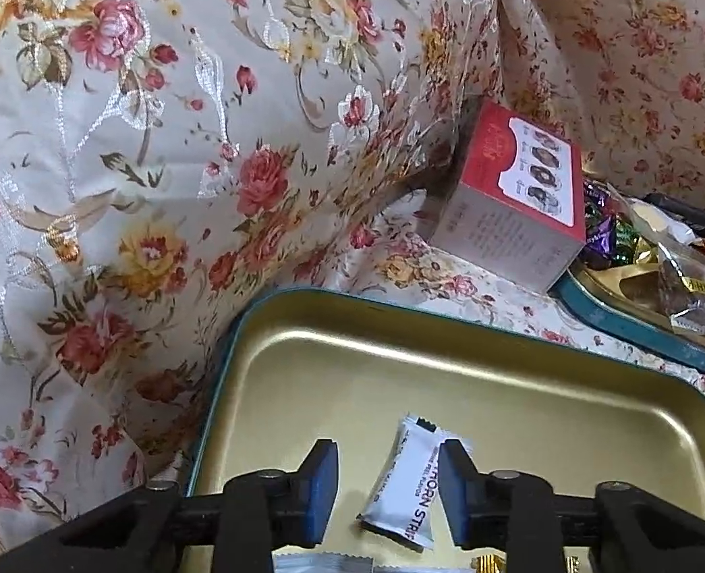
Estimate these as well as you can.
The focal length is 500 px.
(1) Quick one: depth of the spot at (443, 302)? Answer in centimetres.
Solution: About 32.5 cm from the camera.
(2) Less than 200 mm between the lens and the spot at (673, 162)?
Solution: No.
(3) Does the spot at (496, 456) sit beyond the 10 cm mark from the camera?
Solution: Yes.
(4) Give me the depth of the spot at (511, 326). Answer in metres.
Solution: I'd estimate 0.318 m.
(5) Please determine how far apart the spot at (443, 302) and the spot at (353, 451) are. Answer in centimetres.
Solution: Roughly 12.8 cm in a straight line.
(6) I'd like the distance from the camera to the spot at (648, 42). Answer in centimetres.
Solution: The spot at (648, 42) sits about 33.6 cm away.
